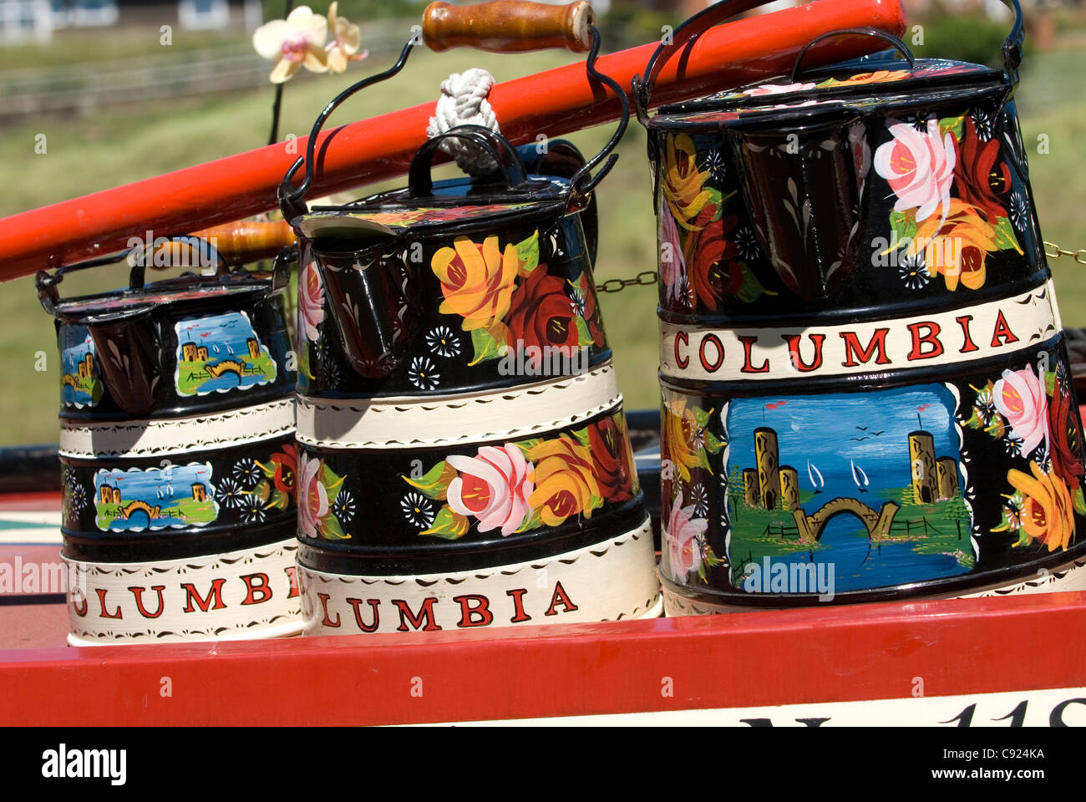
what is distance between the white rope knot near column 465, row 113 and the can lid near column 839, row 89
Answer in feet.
The distance from the white rope knot near column 465, row 113 to the can lid near column 839, row 89 is 1.0 feet.
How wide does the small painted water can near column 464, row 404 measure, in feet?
The real width of the small painted water can near column 464, row 404 is roughly 0.7 feet.
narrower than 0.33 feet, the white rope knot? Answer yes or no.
yes
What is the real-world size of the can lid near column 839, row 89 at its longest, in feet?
Physically, the can lid near column 839, row 89 is about 0.7 feet in length.
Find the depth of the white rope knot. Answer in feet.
The distance between the lens and the white rope knot is 4.8 feet.
